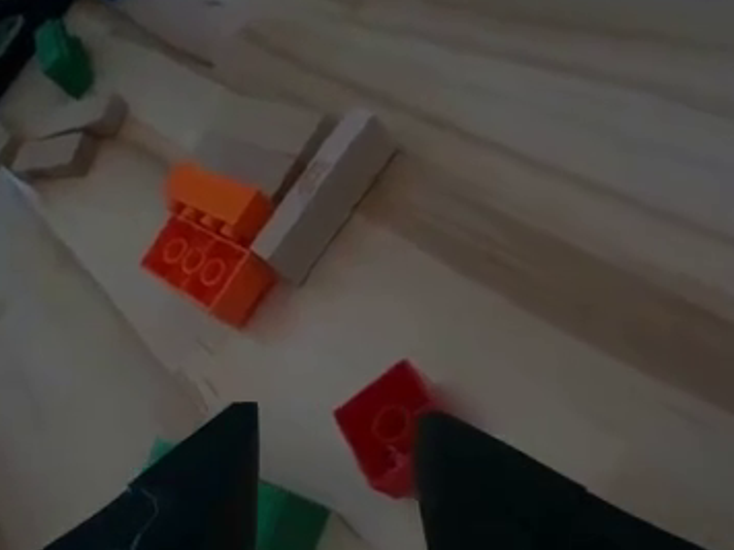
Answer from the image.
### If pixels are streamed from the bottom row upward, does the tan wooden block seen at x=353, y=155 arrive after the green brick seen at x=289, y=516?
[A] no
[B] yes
B

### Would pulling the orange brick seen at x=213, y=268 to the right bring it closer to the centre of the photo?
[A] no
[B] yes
B

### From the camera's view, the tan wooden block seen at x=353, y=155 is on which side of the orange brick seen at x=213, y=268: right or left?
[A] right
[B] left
A

